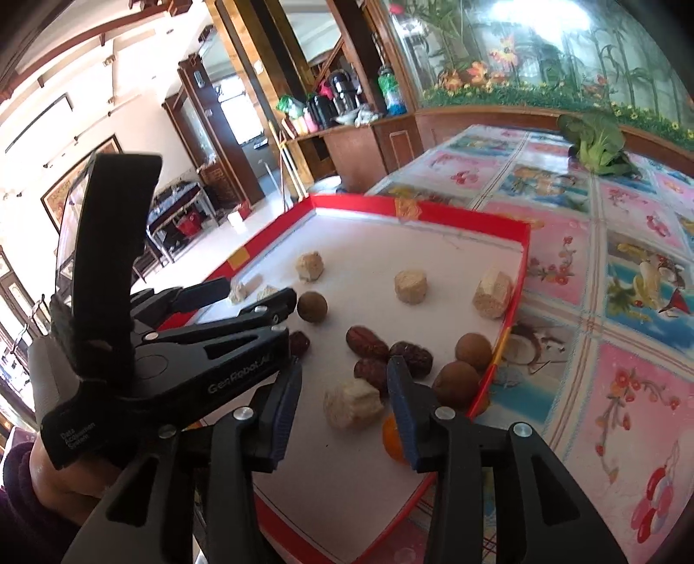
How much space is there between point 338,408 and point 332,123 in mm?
1697

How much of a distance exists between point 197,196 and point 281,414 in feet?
12.35

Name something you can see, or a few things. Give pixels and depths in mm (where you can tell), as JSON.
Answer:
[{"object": "beige cake", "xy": [354, 404], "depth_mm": 119}, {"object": "flowered tablecloth", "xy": [629, 391]}]

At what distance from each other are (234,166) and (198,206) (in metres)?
0.93

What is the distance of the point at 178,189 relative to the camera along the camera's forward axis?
3045mm

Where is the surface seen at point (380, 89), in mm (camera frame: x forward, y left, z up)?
(1182, -204, 1154)

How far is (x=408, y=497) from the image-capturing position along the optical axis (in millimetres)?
96

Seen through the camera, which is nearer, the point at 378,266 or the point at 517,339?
the point at 517,339

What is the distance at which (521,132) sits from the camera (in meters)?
0.42

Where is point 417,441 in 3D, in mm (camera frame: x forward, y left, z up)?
(68, -22, -43)

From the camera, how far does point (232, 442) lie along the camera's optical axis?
61 millimetres

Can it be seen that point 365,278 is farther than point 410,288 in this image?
Yes

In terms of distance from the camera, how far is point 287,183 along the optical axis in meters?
2.06

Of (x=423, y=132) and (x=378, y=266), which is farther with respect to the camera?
(x=423, y=132)

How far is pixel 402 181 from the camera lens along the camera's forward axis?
34.4cm

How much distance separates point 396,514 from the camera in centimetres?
9.1

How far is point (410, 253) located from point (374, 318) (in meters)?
0.07

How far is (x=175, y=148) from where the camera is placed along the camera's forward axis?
3.40 metres
